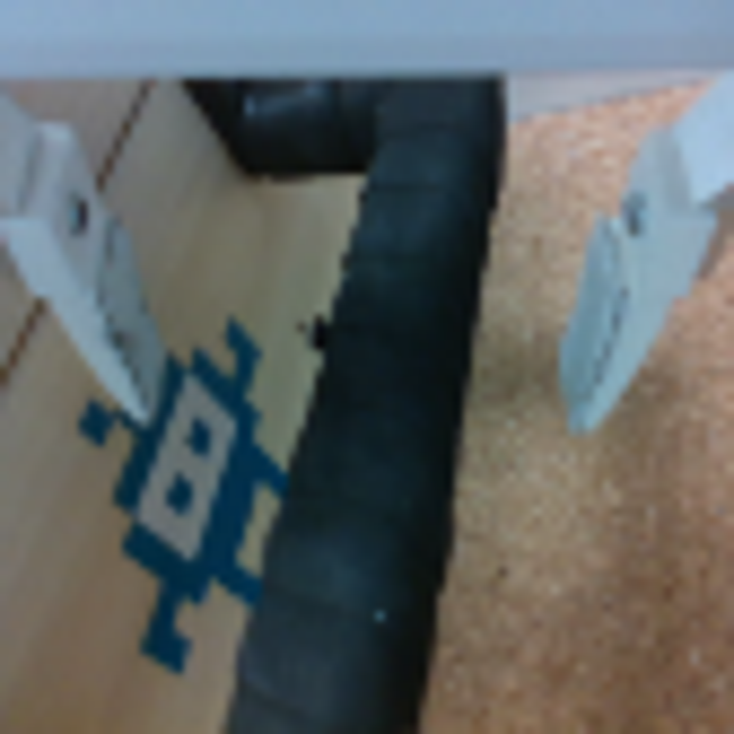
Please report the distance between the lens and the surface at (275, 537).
0.153 m.
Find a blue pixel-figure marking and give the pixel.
(196, 476)
